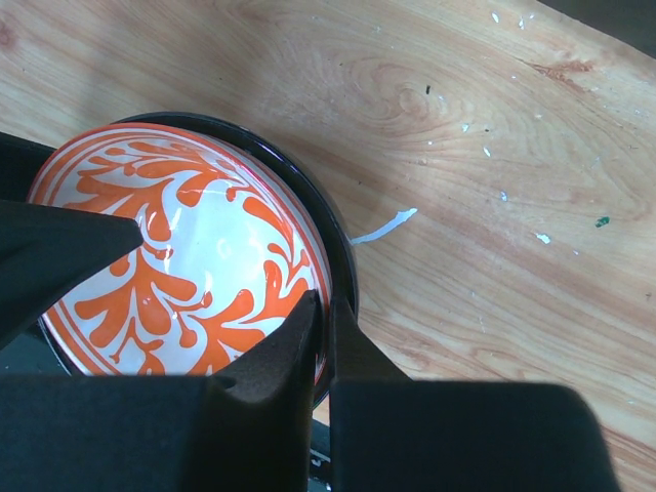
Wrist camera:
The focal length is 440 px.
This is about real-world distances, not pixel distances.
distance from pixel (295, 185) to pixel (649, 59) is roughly 15 cm
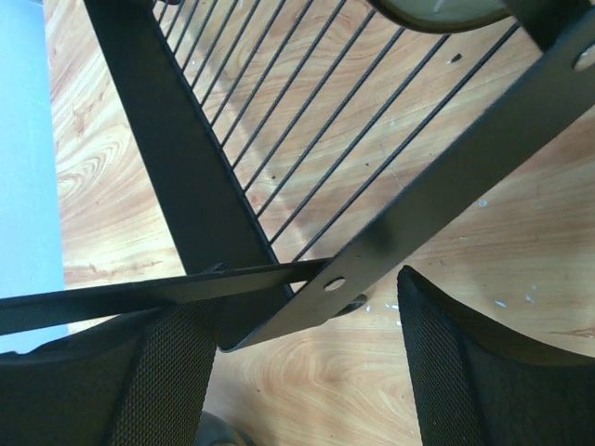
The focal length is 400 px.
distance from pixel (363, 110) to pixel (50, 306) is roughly 16 cm
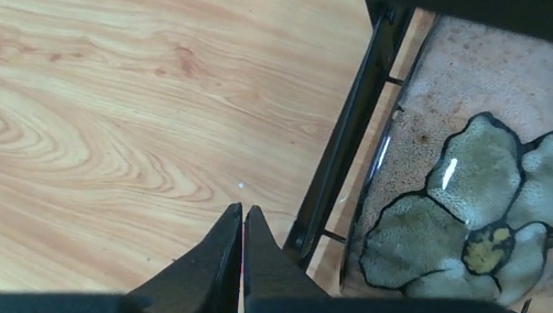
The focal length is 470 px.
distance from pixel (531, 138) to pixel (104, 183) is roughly 27 cm
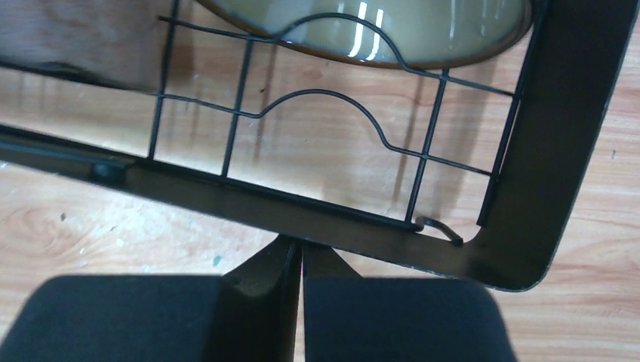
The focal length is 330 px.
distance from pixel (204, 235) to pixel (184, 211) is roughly 2 cm
